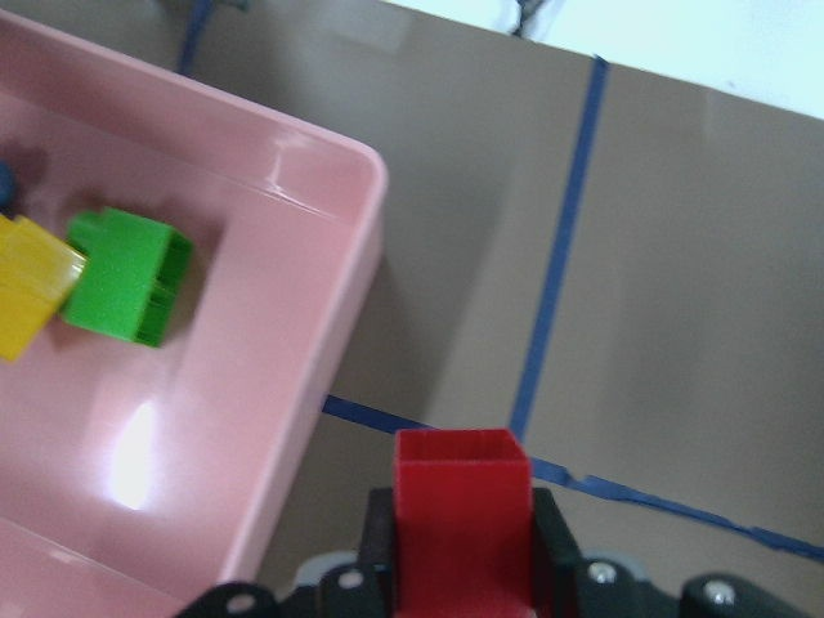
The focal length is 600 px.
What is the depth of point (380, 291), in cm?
33.7
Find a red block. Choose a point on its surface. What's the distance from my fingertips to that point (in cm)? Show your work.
Where the fingertips would meet: at (458, 524), depth ≈ 16.0 cm
Red block: at (461, 482), depth ≈ 13.5 cm
Ahead = object depth − fingertip depth = 13.5 − 16.0 = -2.5 cm
Right of the fingertips ≈ -0.1 cm
Down from the fingertips ≈ -1.9 cm
Total distance = √(ahead² + right² + down²) = √((-2.5)² + (-0.1)² + (-1.9)²) = 3.1 cm
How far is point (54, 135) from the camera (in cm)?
35.3
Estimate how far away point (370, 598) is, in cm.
10.7
